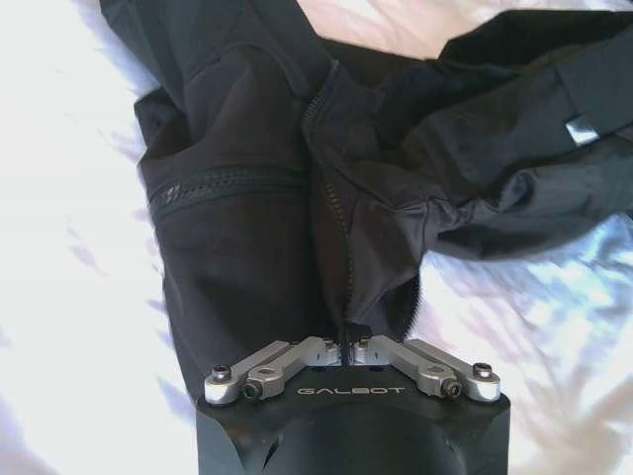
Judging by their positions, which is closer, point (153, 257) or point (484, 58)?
point (153, 257)

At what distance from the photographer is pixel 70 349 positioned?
221mm

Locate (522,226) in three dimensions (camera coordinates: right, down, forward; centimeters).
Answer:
(18.1, -1.5, 34.3)

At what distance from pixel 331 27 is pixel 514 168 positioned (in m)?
0.32

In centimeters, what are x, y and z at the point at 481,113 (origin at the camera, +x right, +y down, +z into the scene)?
(14.1, -11.2, 33.5)

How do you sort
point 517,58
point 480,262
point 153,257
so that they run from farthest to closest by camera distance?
point 517,58 → point 480,262 → point 153,257

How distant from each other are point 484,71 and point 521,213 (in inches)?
5.32

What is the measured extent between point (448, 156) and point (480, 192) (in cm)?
4.0

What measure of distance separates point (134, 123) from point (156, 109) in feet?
0.07

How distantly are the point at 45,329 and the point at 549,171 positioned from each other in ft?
1.21

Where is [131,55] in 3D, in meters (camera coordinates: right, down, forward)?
(-0.158, -0.158, 0.327)

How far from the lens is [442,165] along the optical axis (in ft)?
1.08

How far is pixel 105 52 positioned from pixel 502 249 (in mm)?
381

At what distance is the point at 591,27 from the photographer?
1.370 feet

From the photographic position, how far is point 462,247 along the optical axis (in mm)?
350

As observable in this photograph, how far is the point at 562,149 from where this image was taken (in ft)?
1.05

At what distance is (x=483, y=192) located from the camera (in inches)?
12.79

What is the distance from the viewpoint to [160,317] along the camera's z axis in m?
0.25

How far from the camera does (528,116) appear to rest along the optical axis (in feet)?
1.05

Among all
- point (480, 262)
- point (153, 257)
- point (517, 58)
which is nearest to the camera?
point (153, 257)

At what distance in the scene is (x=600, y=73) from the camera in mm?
302
